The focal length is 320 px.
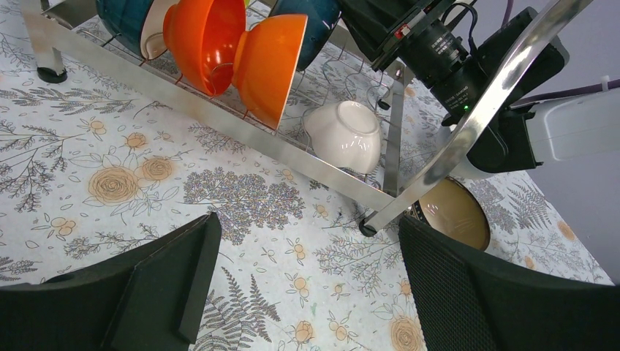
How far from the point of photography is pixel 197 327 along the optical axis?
12.2cm

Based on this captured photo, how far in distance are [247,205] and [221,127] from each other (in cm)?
8.6

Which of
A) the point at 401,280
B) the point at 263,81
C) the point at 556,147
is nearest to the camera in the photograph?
the point at 263,81

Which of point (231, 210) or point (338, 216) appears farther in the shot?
point (338, 216)

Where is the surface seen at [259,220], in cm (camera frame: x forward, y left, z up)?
(33.1, 5.4, -4.4)

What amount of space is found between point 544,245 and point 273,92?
53.3 centimetres

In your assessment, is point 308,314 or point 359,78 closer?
point 308,314

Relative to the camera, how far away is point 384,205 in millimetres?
335

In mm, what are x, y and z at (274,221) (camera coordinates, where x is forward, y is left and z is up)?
(338, 40, -45)

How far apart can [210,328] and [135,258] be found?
7.78 inches

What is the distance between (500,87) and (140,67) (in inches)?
12.15

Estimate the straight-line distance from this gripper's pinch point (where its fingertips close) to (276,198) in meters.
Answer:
0.21

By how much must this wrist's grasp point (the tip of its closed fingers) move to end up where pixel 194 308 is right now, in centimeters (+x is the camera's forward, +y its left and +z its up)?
(-3.1, 4.2, -3.0)

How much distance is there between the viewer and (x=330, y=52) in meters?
0.58

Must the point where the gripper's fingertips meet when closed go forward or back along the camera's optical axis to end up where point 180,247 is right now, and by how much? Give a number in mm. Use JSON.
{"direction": "back", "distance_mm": 44}

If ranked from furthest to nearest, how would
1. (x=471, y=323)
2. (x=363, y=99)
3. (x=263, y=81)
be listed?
(x=363, y=99)
(x=263, y=81)
(x=471, y=323)

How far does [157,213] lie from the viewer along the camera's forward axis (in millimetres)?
290

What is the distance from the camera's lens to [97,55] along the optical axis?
0.28 m

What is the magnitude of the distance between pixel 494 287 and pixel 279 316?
248mm

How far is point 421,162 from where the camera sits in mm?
513

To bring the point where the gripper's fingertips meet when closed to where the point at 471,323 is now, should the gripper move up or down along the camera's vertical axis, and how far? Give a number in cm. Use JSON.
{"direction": "down", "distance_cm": 1.8}

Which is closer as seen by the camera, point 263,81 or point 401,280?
point 263,81

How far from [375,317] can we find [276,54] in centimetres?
27.7

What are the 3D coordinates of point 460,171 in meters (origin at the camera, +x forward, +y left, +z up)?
(0.495, -0.235, 0.012)

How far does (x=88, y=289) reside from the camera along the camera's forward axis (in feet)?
0.21

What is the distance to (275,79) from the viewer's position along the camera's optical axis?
0.920ft

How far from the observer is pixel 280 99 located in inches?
11.22
